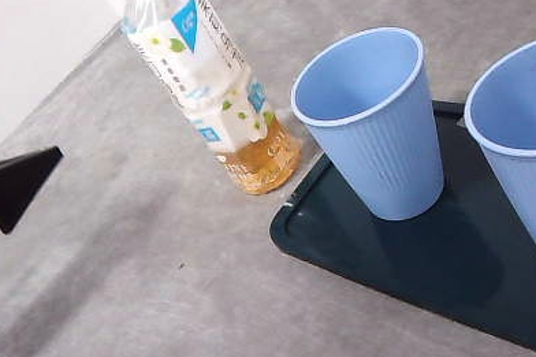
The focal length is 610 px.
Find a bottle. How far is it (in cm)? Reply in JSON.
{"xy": [171, 23], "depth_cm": 39.3}
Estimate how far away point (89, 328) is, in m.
0.527
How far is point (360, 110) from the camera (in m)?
0.415
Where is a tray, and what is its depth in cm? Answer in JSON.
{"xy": [462, 260], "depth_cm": 38.4}
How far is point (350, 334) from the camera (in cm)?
39.6
